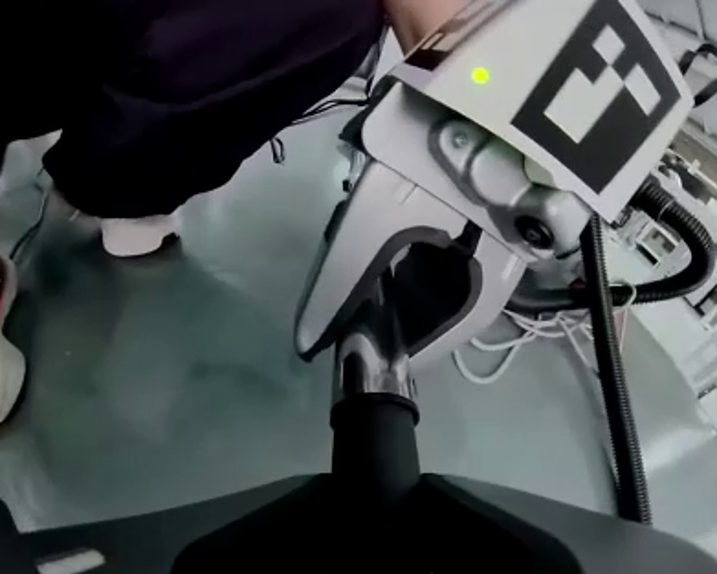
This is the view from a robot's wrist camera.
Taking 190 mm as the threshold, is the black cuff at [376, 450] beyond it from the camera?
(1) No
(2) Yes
(1) No

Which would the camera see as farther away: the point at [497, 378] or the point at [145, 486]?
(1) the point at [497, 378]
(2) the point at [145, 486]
(1) the point at [497, 378]

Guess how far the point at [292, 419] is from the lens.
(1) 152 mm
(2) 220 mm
(2) 220 mm

